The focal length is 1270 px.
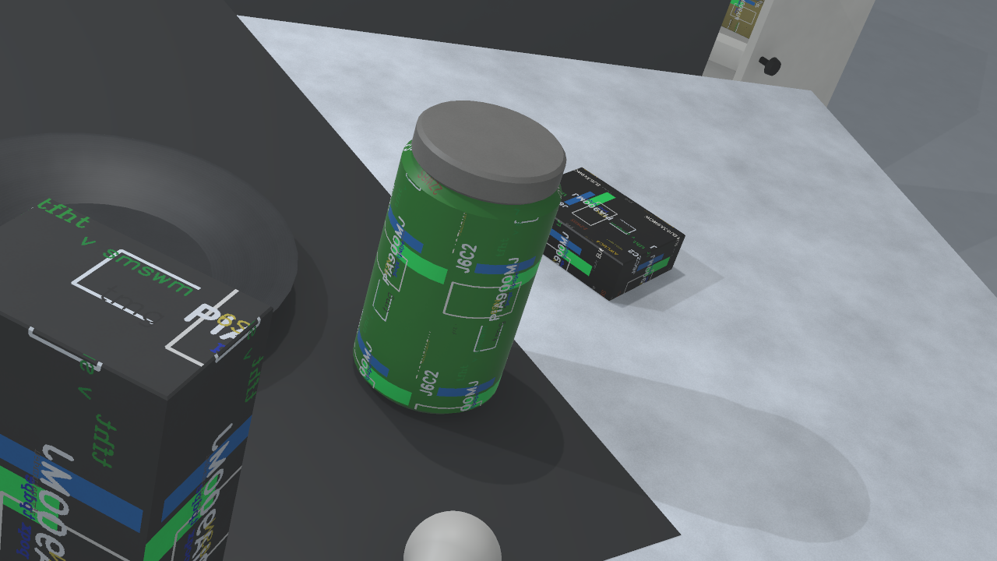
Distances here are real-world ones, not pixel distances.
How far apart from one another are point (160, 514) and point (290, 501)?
5.86 inches

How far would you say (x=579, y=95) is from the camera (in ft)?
3.300

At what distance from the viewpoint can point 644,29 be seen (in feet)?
4.279

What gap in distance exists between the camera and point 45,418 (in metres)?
0.416

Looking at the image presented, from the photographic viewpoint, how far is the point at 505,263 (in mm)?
591

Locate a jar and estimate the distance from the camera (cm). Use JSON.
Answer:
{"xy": [458, 255], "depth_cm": 58.4}

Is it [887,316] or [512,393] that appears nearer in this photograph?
[512,393]

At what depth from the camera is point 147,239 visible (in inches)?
27.41

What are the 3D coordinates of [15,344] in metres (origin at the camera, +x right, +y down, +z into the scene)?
(-0.155, 0.021, 0.405)

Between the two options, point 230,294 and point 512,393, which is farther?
point 512,393

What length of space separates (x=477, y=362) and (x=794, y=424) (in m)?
0.206

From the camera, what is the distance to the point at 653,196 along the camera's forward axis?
2.953 feet

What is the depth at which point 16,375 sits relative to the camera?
0.412m

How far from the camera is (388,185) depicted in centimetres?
81.7

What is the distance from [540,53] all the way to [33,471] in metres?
0.931

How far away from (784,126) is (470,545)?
641 millimetres

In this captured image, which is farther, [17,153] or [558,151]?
[17,153]

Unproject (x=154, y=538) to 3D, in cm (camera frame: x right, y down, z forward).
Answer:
(-11.7, 8.8, 43.1)
